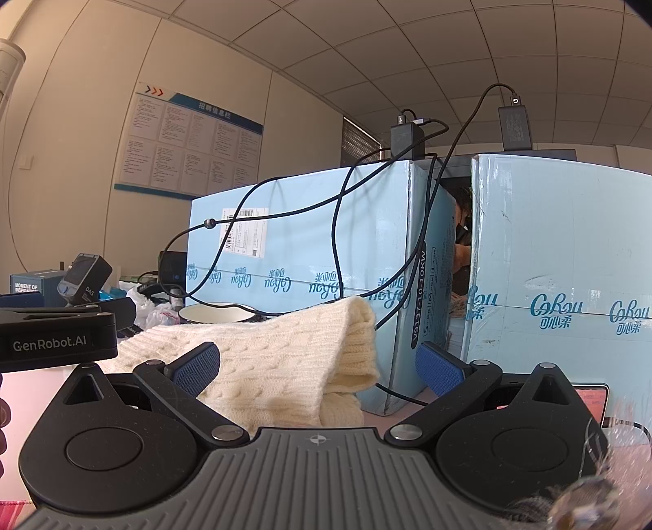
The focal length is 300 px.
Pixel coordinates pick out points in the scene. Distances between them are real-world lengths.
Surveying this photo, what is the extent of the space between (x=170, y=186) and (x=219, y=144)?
0.526 m

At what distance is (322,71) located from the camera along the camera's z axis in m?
2.370

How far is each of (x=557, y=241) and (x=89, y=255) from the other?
563 millimetres

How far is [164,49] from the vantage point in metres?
1.567

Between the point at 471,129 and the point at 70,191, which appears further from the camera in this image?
the point at 471,129

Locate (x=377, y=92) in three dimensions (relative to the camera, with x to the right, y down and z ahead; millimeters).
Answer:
(629, -1797, 2637)

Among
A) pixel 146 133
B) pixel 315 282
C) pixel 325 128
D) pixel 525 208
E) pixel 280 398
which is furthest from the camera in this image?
pixel 325 128

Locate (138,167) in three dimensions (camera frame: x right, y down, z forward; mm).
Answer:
(-1125, -664, 1626)

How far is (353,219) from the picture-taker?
1.085 ft

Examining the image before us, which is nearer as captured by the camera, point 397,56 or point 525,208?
point 525,208

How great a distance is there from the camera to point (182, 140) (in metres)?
1.840

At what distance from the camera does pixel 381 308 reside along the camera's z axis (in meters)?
0.306

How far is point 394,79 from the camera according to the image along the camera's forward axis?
2.357m

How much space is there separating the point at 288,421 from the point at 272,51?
9.101ft

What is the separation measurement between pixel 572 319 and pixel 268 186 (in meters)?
0.410

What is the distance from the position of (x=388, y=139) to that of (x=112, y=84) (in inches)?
131.11

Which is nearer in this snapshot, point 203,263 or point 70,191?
point 203,263

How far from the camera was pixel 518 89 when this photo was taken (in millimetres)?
1984

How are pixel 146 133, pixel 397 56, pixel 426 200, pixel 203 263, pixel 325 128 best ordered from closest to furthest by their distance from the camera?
pixel 426 200 < pixel 203 263 < pixel 146 133 < pixel 397 56 < pixel 325 128

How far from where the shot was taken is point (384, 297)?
0.305 m

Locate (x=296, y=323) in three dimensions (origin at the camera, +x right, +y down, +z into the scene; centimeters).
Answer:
(-1.3, 3.7, 21.7)

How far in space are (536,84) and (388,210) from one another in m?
2.925

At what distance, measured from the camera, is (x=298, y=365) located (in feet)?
0.569
